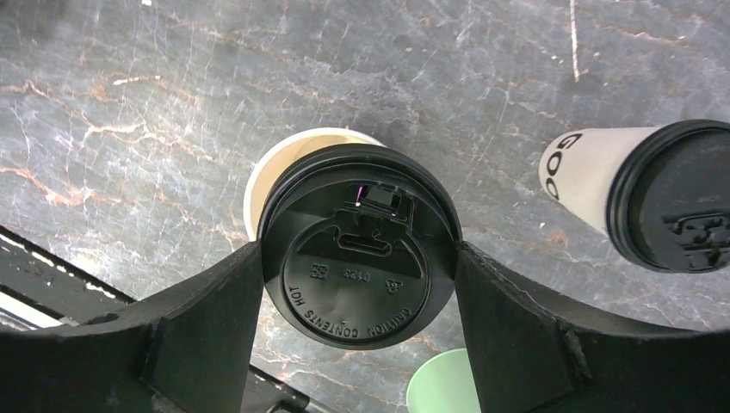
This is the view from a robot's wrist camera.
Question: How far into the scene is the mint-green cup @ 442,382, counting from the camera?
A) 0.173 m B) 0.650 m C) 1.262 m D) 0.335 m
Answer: D

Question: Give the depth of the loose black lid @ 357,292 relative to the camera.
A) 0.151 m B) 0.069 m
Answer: A

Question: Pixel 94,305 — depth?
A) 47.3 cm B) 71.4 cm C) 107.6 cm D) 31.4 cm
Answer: D

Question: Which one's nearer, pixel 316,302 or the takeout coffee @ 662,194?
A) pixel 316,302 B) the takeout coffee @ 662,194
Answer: A

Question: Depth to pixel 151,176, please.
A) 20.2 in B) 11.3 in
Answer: B

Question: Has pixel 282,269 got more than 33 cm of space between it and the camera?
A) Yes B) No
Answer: B

